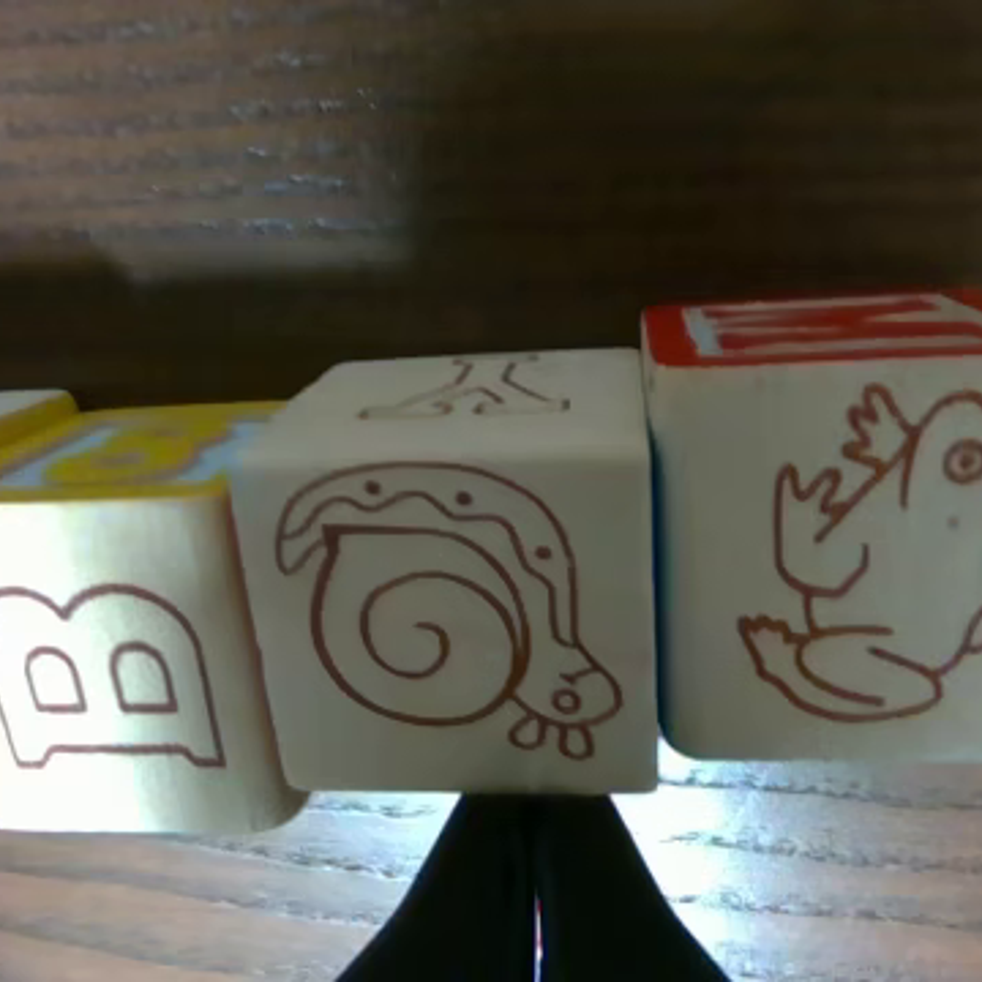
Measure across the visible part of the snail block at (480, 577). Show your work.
Real size: about 2.9 cm
Opposite edges: (245, 588), (649, 570)
Apparent size = sqrt((649 - 245)^2 + (588 - 570)^2) = 404 px
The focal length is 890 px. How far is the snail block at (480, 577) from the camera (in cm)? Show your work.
Depth = focal length * real size / apparent size = 890 * 2.9 / 404 = 6.4 cm
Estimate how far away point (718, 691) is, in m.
0.063
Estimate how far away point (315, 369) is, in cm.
9.1
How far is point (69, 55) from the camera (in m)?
0.083
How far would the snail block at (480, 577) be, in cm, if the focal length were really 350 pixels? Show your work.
Depth = focal length * real size / apparent size = 350 * 2.9 / 404 = 2.5 cm
